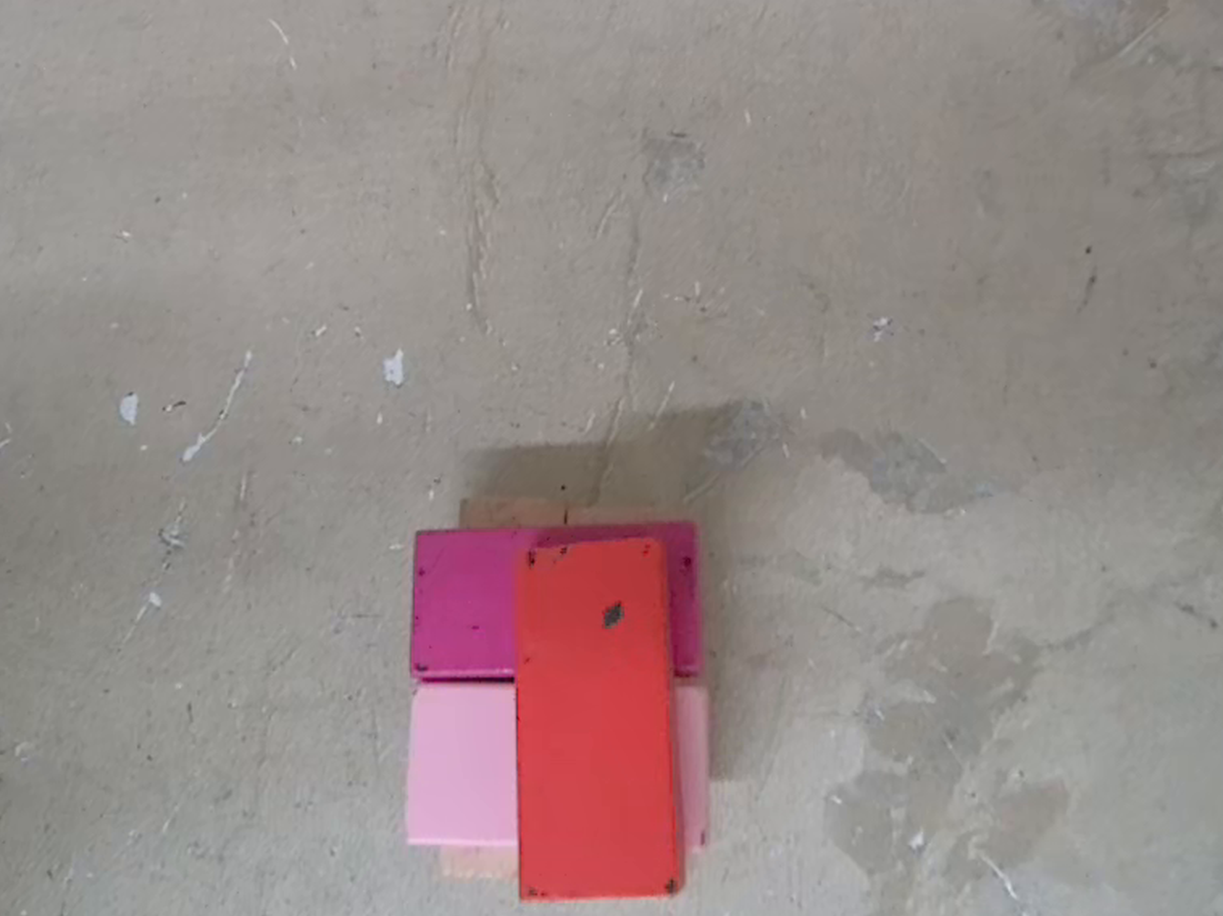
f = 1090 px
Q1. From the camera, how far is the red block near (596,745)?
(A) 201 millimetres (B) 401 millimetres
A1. (A) 201 millimetres

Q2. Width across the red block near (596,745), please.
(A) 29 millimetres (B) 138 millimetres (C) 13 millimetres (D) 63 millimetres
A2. (A) 29 millimetres

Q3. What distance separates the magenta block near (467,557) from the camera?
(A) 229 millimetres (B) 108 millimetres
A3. (A) 229 millimetres

